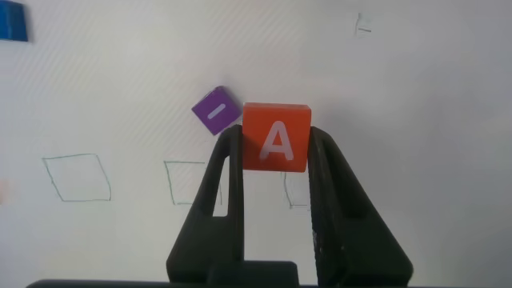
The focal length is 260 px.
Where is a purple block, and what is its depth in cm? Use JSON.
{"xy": [218, 111], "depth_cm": 21.2}
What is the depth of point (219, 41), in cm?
21.1
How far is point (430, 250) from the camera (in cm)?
25.4
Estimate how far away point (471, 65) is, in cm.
20.4
